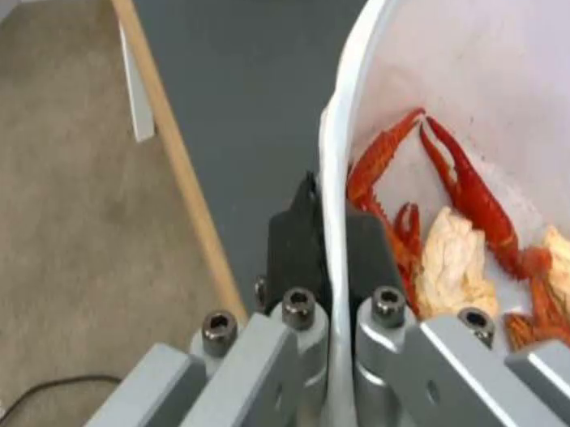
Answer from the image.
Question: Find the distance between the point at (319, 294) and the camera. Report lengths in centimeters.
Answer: The depth is 9.9 cm.

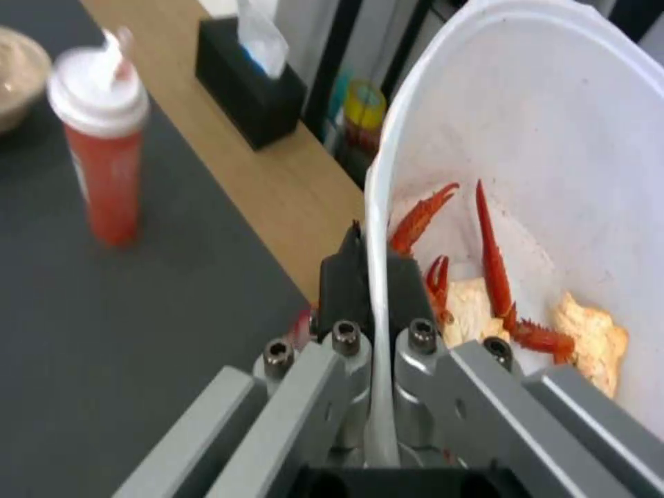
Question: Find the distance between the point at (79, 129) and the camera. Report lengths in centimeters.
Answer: The depth is 34.6 cm.

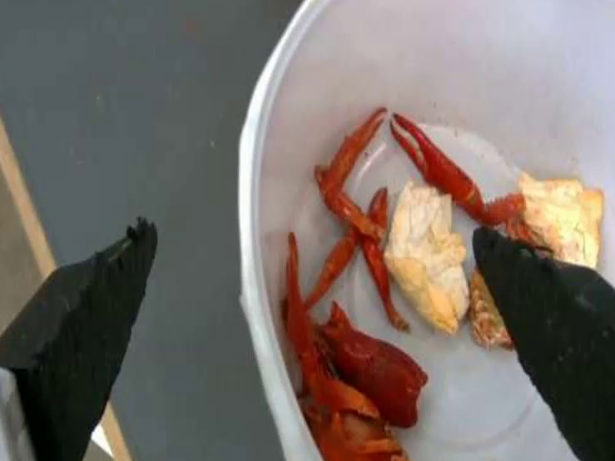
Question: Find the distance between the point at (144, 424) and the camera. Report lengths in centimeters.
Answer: The depth is 19.3 cm.

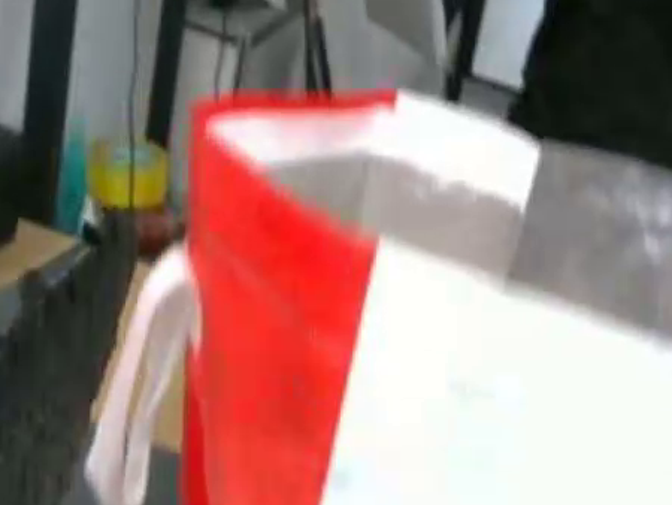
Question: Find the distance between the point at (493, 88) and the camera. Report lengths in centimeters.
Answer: The depth is 270.6 cm.

